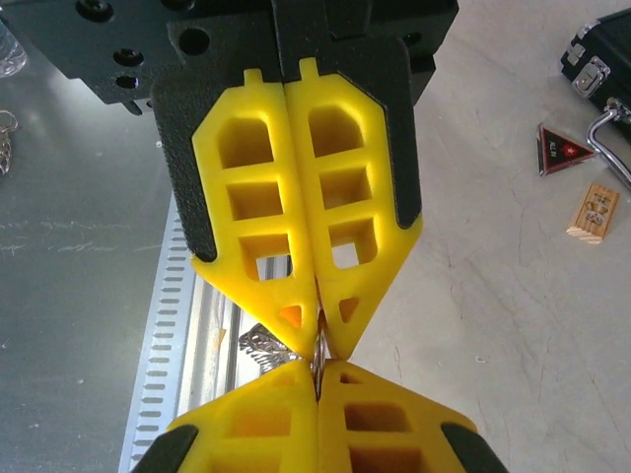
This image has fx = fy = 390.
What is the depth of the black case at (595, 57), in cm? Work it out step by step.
True size ≈ 8.8 cm
Edges: (595, 21), (595, 105)
Size in the image = 105 − 21 = 84 px
Distance = focal length × true size ÷ size in the image = 390 × 8.8 ÷ 84 = 40.9 cm
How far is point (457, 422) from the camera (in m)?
0.063
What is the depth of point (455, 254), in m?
0.378
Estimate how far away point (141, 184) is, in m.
0.430
